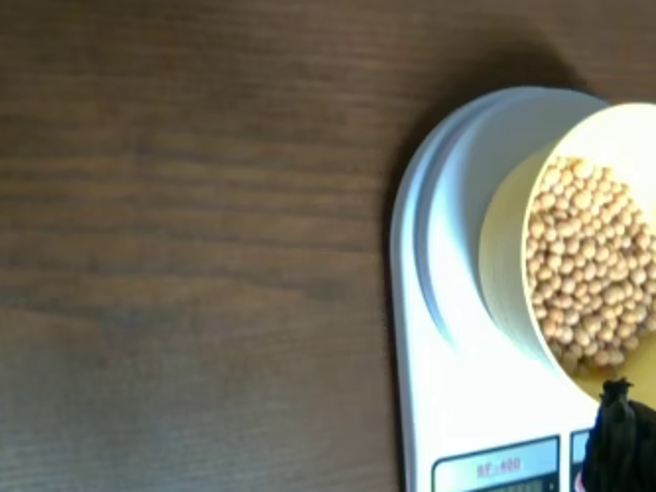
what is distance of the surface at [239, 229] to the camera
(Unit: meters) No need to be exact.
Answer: About 0.27 meters
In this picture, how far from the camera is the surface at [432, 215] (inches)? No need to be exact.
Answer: About 11 inches
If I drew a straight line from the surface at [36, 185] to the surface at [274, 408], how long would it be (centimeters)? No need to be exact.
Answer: About 13 centimeters
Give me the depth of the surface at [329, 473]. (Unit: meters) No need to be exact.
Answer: About 0.28 meters
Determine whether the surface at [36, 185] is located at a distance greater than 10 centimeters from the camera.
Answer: Yep
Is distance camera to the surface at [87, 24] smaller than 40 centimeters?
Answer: Yep
